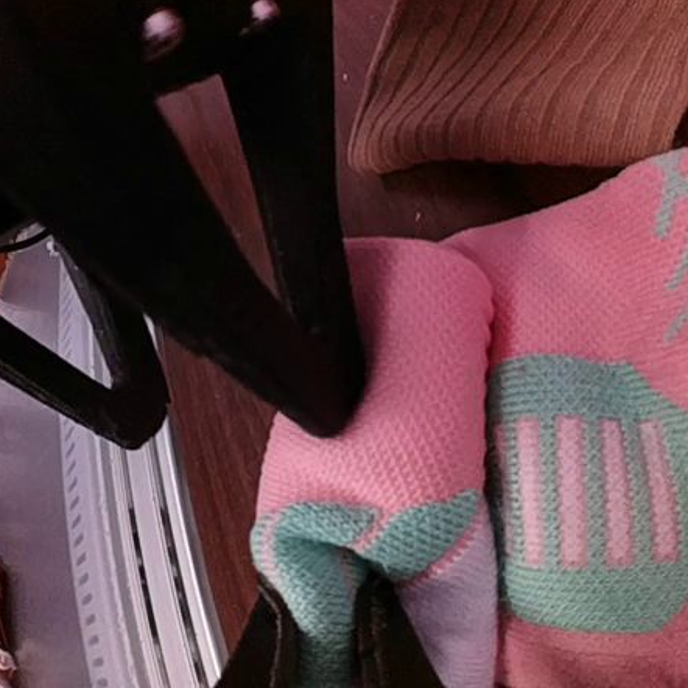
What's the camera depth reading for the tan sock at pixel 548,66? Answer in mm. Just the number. 93
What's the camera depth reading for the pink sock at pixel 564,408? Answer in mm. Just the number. 76
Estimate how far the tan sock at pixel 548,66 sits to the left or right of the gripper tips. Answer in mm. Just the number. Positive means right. 44
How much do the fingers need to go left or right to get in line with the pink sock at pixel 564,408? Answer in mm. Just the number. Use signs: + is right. 36
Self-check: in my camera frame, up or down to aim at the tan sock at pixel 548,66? up
